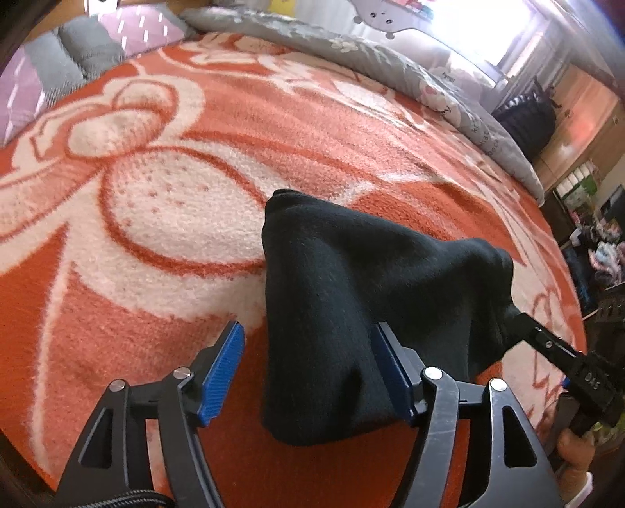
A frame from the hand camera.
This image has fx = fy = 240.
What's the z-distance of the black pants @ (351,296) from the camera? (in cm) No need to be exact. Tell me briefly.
The depth is 14 cm.

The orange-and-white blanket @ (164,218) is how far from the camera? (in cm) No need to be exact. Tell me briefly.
19 cm or so.

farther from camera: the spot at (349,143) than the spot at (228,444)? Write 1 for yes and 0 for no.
1

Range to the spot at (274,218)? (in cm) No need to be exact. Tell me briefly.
Its depth is about 16 cm.

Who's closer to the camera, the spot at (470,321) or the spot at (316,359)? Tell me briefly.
It looks like the spot at (316,359) is nearer.

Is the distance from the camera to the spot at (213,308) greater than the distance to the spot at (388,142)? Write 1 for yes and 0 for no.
0

